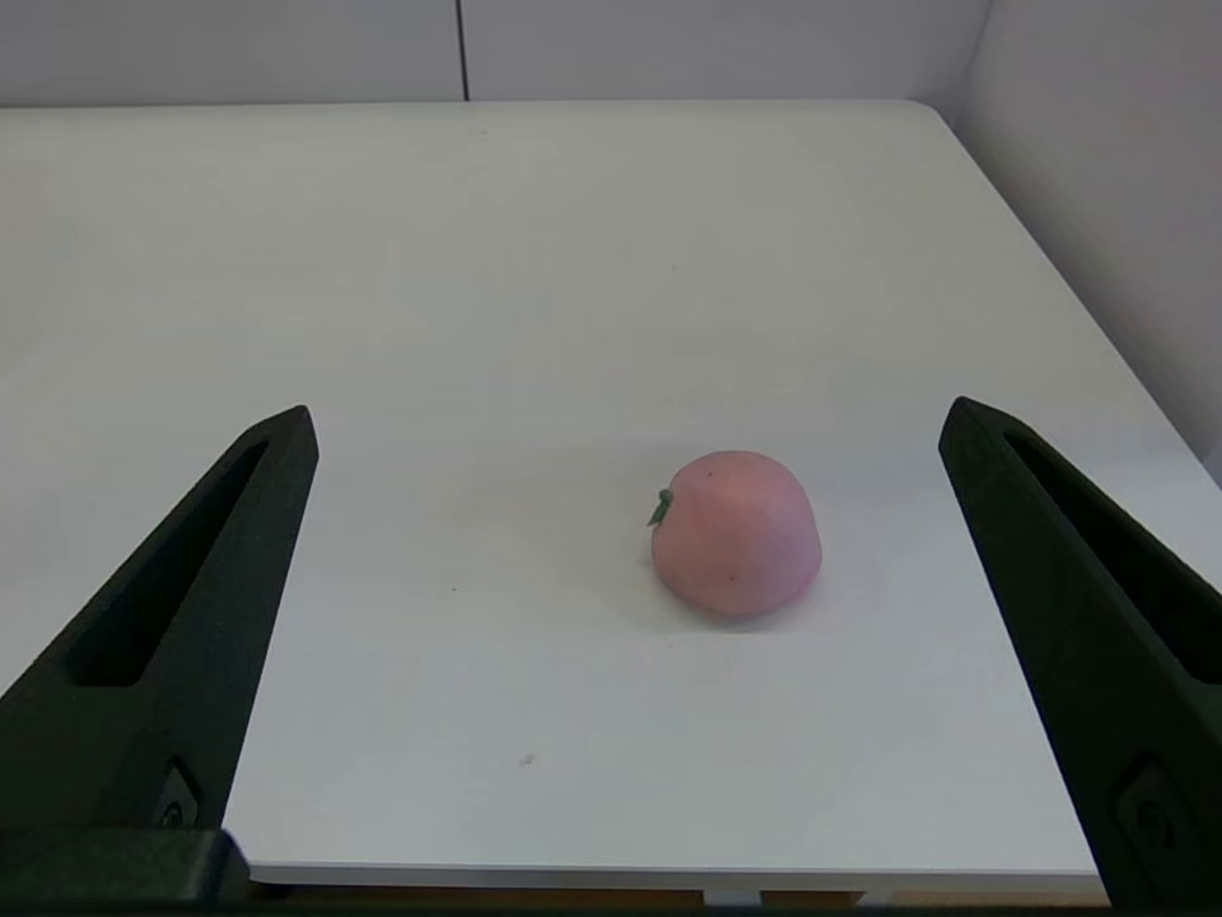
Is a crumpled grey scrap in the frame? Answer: nope
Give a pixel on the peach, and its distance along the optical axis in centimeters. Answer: [738, 533], 26.9 centimeters
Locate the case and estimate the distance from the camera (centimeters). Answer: I can't find the case in this picture.
